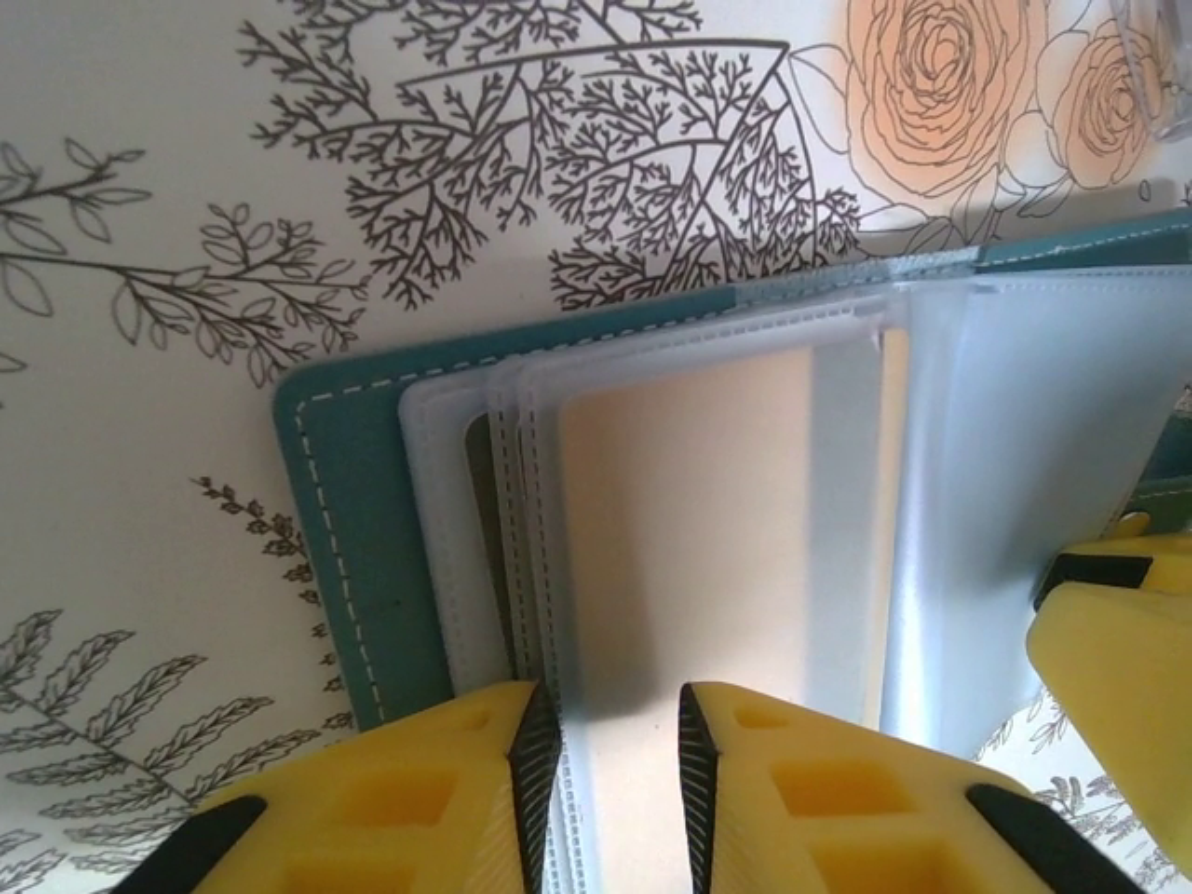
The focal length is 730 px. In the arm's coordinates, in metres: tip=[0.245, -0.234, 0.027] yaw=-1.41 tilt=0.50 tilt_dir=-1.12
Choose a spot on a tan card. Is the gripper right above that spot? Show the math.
Tan card: at (690, 503)
Where the gripper would land: (594, 686)
Gap right in the image ≈ 0.014 m
Gap up in the image ≈ 0.025 m
Image right, in the arm's axes = (cos(yaw), sin(yaw)) = (cos(-1.41), sin(-1.41)) = (0.160, -0.987)
Image up, in the arm's axes = (-sin(yaw), cos(yaw)) = (0.987, 0.160)
Move = gap right · image right + gap up · image up = 0.014 · (0.160, -0.987) + 0.025 · (0.987, 0.160) = (0.027, -0.010) m
New position = tip + move = (0.245, -0.234) + (0.027, -0.010) = (0.272, -0.244) m
Length of the move = √(0.027² + (-0.010)²) = 0.029 m
Lined up (within 0.02 m)? 0.029 ≥ 0.02, so no
